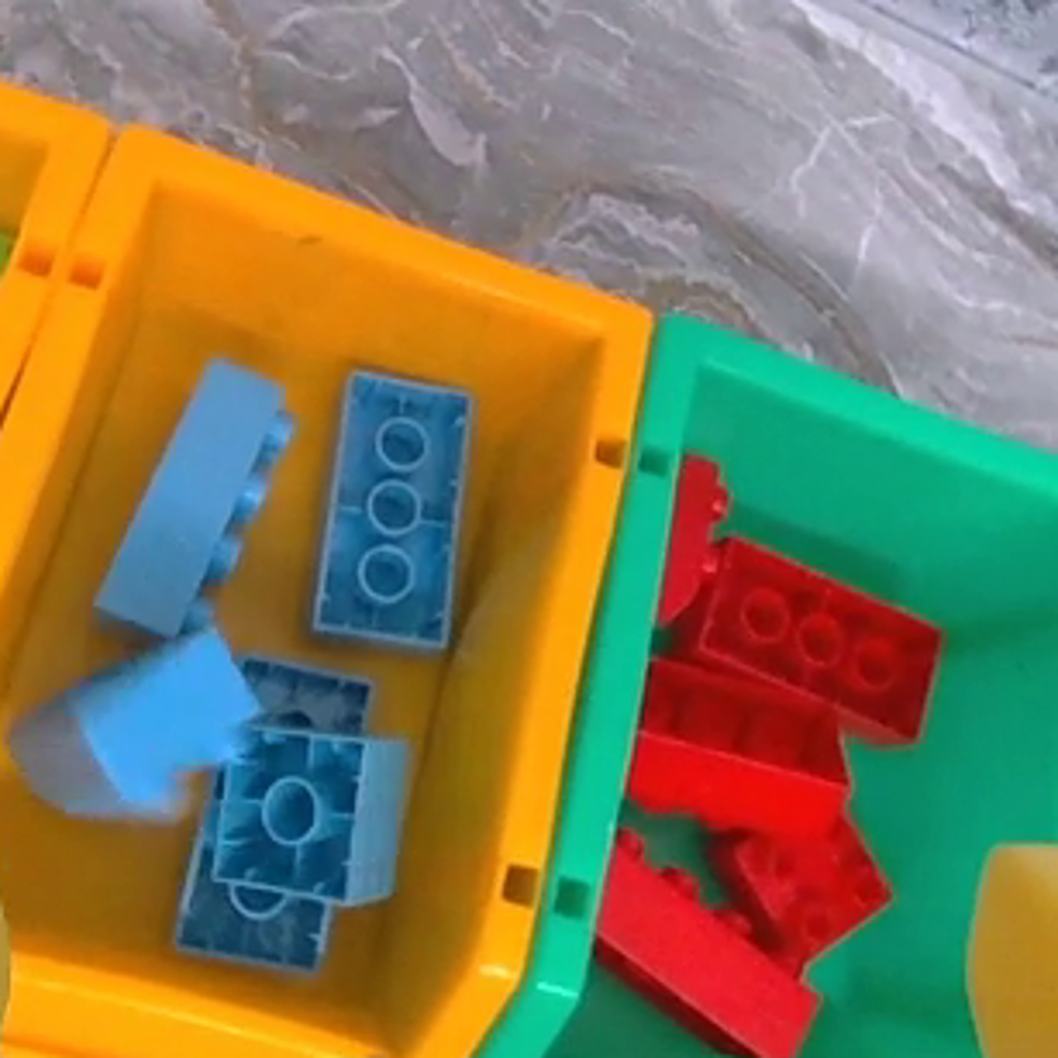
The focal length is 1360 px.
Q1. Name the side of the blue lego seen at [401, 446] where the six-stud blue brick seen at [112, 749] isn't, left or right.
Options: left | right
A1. right

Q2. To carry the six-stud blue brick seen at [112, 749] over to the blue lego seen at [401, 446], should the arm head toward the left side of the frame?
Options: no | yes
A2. no

